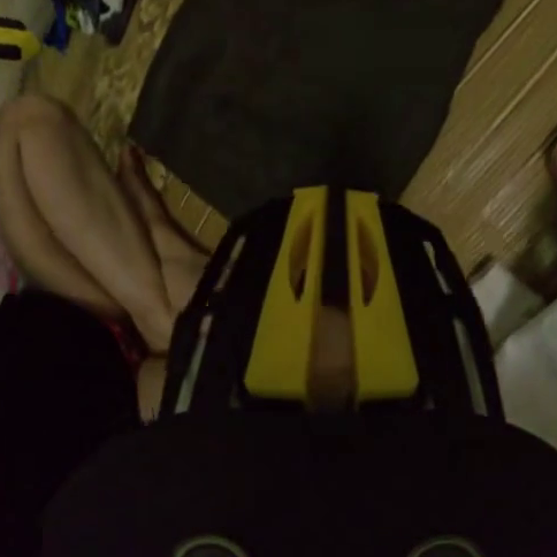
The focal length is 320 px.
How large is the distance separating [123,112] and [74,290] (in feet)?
1.509

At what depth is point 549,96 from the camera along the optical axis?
24.2 cm

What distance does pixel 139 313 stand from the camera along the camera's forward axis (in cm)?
53.8

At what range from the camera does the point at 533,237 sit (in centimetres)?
30.1

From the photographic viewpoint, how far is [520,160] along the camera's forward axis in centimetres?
28.5

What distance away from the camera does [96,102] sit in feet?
2.526

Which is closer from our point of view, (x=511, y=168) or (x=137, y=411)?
(x=511, y=168)

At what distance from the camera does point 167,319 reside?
0.518 meters

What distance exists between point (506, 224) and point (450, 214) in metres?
0.072

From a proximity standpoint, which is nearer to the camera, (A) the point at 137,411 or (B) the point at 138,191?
(A) the point at 137,411

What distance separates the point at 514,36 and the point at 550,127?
127 mm

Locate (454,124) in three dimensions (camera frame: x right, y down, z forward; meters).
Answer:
(0.211, -0.180, 0.317)

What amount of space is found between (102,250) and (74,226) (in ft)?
0.217

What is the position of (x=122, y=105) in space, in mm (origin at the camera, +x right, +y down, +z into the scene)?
(-414, -404, 693)

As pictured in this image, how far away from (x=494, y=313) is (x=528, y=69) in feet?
1.017

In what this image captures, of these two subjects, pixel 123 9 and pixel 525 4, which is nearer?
pixel 525 4

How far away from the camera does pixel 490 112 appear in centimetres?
28.8

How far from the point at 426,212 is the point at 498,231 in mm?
95

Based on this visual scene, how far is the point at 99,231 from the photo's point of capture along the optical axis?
20.44 inches

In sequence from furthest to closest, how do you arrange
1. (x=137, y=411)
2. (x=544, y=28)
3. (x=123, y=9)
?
(x=123, y=9)
(x=137, y=411)
(x=544, y=28)

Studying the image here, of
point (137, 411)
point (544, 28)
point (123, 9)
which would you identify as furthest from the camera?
point (123, 9)

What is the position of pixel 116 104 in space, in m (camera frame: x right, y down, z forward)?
(-0.441, -0.417, 0.708)

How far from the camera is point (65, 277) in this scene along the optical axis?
51.4 centimetres
